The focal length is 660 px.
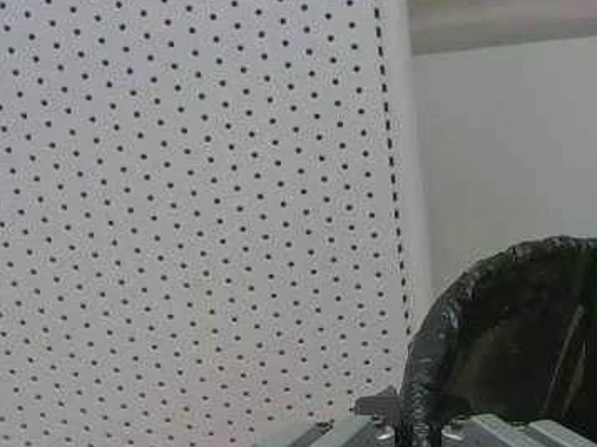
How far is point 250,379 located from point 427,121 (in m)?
0.603

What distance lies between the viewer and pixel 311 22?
0.501 meters

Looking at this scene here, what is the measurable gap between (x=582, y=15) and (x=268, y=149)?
2.309 ft

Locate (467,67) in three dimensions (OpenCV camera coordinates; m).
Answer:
(0.263, -0.241, 1.013)

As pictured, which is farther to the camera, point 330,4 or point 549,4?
point 549,4

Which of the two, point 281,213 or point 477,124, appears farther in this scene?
point 477,124

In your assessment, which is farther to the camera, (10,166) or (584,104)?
(584,104)

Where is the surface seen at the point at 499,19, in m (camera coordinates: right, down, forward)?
(0.309, -0.313, 0.997)

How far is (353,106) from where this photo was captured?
507 millimetres

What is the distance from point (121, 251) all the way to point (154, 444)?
0.166 meters

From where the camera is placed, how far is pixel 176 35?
0.512 m

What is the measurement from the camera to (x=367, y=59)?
502 millimetres

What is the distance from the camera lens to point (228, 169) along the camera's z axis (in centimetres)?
52.3

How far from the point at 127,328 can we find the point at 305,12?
0.937 feet

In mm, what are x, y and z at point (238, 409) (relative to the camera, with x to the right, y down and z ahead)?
(-49, 155, 550)

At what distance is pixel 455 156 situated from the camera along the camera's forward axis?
1.035 m

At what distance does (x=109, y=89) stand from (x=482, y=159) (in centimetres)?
66.9

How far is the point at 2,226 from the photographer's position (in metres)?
0.547

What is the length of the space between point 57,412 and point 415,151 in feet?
1.202

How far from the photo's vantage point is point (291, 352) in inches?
21.23

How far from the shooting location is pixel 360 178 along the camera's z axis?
51.5 cm
